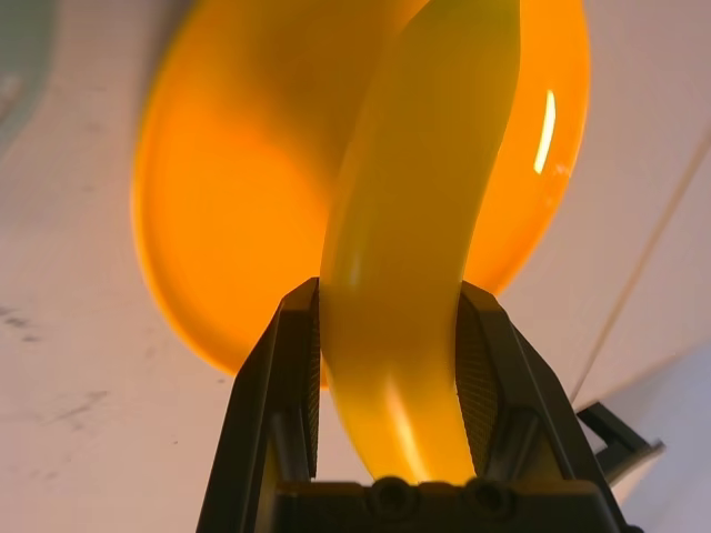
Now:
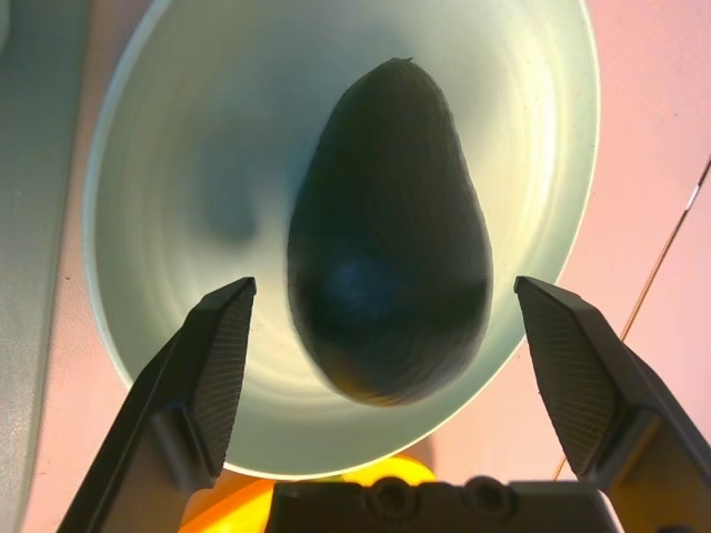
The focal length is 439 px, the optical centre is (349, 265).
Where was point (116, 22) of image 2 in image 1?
out of view
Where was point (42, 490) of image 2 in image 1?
out of view
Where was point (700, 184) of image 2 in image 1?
out of view
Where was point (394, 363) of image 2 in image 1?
out of view
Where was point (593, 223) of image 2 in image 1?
out of view
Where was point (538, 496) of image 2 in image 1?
on the gripper
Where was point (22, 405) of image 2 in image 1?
out of view
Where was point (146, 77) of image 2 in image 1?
out of view
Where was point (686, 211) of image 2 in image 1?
out of view
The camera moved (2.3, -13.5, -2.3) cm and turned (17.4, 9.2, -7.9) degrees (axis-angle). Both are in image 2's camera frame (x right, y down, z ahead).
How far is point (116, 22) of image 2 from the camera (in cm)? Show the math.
In image 1: out of view, so can't triangulate
Estimated depth ≈ 10.9 cm
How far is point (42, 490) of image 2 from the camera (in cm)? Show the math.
In image 1: out of view, so can't triangulate
Estimated depth ≈ 14.3 cm
